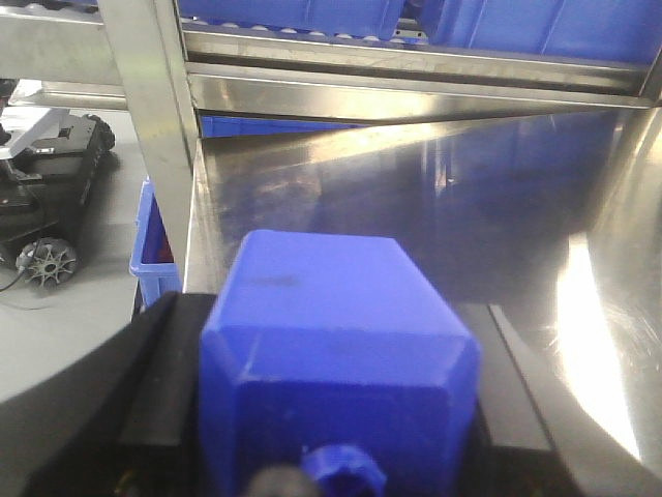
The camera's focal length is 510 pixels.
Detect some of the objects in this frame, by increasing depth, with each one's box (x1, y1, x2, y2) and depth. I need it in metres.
- metal shelf rack: [0, 0, 662, 271], 0.483 m
- blue plastic bin: [129, 180, 182, 306], 0.858 m
- black wheeled robot base: [0, 111, 115, 286], 1.454 m

